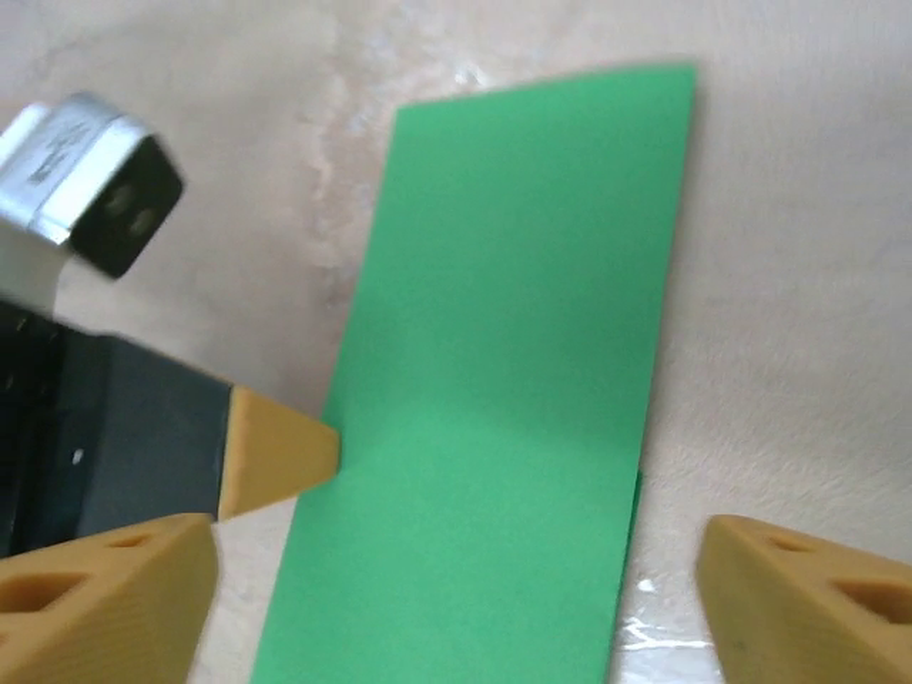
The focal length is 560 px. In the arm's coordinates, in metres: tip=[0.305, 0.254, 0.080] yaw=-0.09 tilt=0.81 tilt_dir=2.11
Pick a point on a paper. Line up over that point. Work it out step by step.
Paper: pixel (458, 559)
Spot straight below the gripper: (591, 499)
Gap right in the image ≈ -0.042 m
Gap up in the image ≈ -0.021 m
Image right, in the arm's axes = (cos(yaw), sin(yaw)) = (cos(-0.09), sin(-0.09)) = (0.996, -0.090)
Image up, in the arm's axes = (-sin(yaw), cos(yaw)) = (0.090, 0.996)
Move = gap right × image right + gap up × image up = -0.042 × (0.996, -0.090) + (-0.021) × (0.090, 0.996) = (-0.044, -0.017) m
Target = tip + move = (0.305, 0.254) + (-0.044, -0.017) = (0.261, 0.237) m
Distance to move = √((-0.044)² + (-0.017)²) = 0.047 m
Already lined up (within 0.02 m)? 0.047 ≥ 0.02, so no
